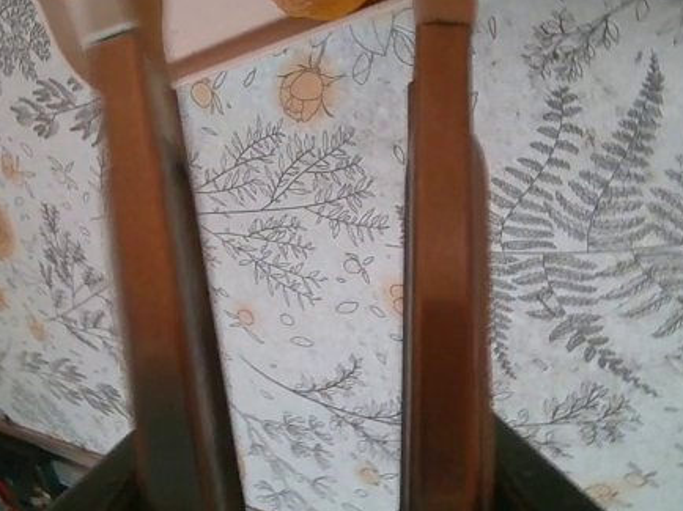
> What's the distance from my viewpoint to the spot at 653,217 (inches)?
That's 6.7 in.
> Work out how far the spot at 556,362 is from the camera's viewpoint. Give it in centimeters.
20.6 cm.
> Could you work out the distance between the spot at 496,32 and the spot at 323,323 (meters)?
Roughly 0.129 m in a straight line.
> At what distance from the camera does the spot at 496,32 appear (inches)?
Approximately 6.6 in.
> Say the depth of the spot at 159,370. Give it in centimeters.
The spot at 159,370 sits about 7.0 cm away.
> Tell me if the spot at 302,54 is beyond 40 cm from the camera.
No
